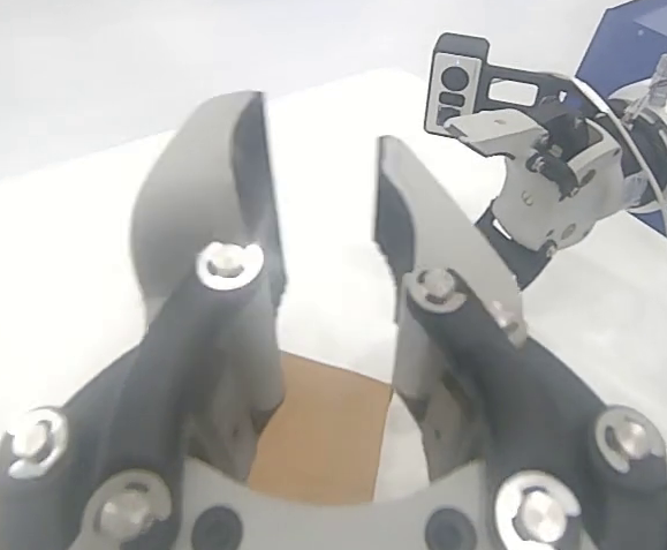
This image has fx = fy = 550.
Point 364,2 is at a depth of 250 cm.
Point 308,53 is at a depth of 209 cm.
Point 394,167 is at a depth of 11 cm.
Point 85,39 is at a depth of 189 cm.
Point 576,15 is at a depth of 285 cm.
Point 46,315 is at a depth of 40 cm.
